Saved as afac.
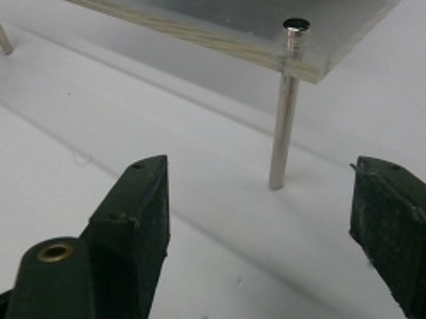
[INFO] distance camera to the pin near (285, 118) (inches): 5.0
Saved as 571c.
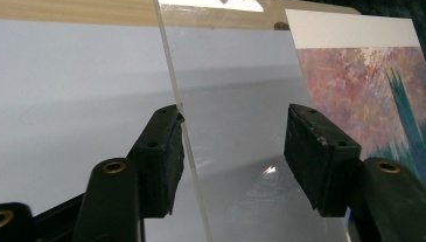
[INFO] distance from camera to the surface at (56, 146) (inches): 7.1
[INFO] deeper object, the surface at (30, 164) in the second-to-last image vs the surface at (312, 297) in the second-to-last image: surface at (30, 164) in the second-to-last image
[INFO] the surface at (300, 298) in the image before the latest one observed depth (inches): 5.0
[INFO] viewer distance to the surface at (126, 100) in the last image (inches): 8.6
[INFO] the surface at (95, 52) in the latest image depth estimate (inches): 9.0
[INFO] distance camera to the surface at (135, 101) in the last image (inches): 8.7
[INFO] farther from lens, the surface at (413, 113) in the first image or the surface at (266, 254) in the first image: surface at (413, 113) in the first image
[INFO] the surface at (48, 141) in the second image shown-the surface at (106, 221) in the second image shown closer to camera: surface at (106, 221) in the second image shown
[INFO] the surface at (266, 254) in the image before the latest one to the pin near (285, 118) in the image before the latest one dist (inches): 2.0
